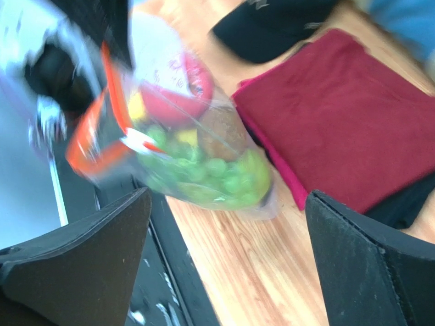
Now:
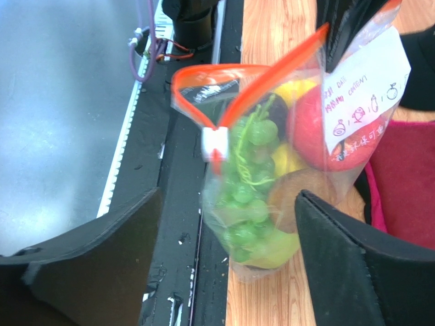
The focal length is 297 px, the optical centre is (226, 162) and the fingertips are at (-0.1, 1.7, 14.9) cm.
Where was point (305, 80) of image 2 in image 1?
[132, 92]
